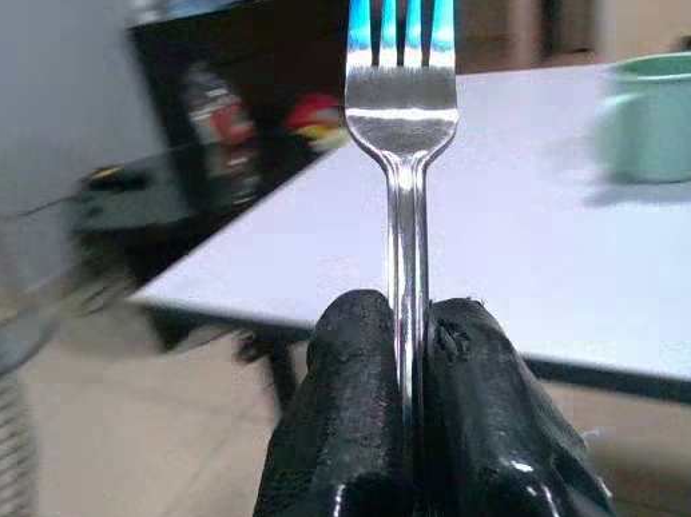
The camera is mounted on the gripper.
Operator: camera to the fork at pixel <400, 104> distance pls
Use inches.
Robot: About 4.7 inches.
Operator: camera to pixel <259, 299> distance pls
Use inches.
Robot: About 15.1 inches.
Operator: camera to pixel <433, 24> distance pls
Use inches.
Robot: About 5.0 inches.
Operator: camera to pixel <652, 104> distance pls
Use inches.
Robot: About 14.7 inches.
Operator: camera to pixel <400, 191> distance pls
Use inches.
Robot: About 4.3 inches.
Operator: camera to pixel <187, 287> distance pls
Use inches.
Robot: About 16.6 inches.
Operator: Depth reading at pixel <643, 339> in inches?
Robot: 10.7 inches.
